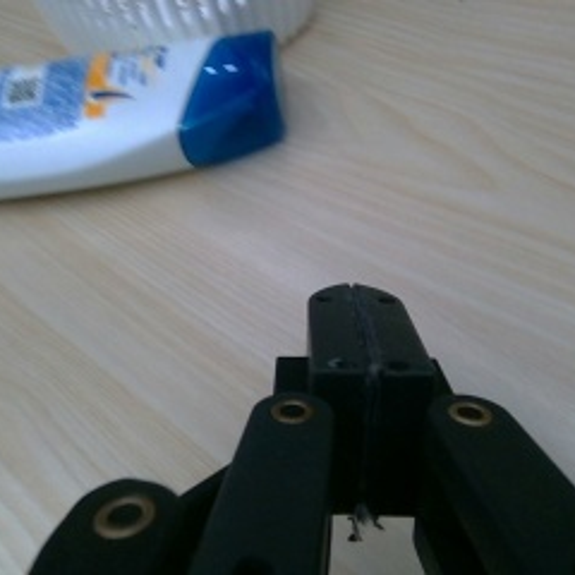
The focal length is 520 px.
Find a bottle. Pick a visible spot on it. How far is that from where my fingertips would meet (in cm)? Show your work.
Where the fingertips would meet: at (339, 317), depth ≈ 11.2 cm
Bottle: at (68, 113), depth ≈ 19.3 cm
Forward = object depth - fingertip depth = 19.3 - 11.2 = 8.1 cm
Right of the fingertips ≈ -9.5 cm
Down from the fingertips ≈ -7.1 cm
Straight-line distance = √(forward² + right² + down²) = √(8.1² + (-9.5)² + (-7.1)²) = 14.4 cm
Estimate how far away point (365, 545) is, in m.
0.114
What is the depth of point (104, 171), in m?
0.198
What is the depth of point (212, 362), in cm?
16.6
